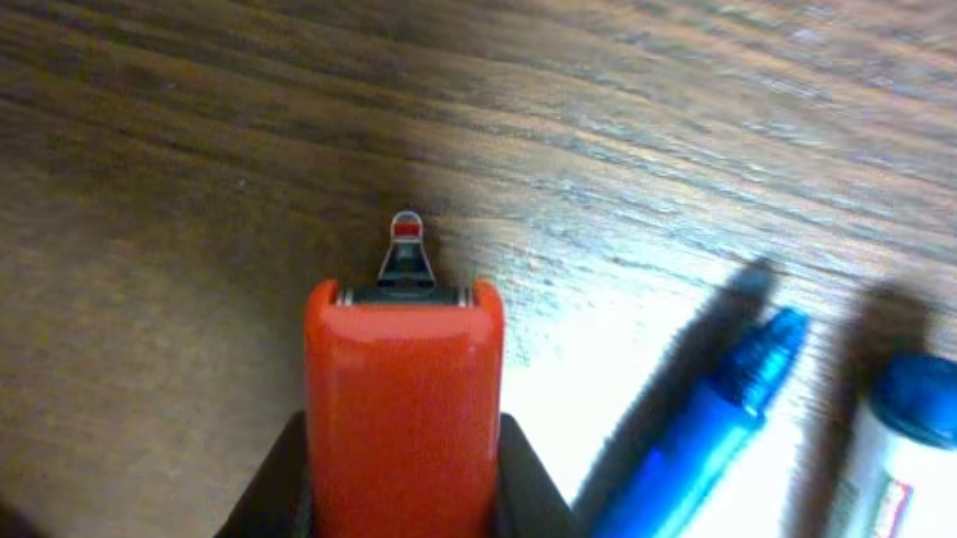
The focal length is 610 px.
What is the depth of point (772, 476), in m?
0.110
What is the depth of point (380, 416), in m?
0.069
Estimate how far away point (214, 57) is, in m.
0.090
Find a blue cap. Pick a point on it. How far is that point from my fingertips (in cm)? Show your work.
Where the fingertips would meet: pixel (402, 440), depth ≈ 9.5 cm
Blue cap: pixel (931, 395), depth ≈ 9.0 cm
Forward = object depth − fingertip depth = 9.0 − 9.5 = -0.5 cm
Right of the fingertips ≈ 7.8 cm
Down from the fingertips ≈ -0.8 cm
Distance = √(forward² + right² + down²) = √((-0.5)² + 7.8² + (-0.8)²) = 7.9 cm
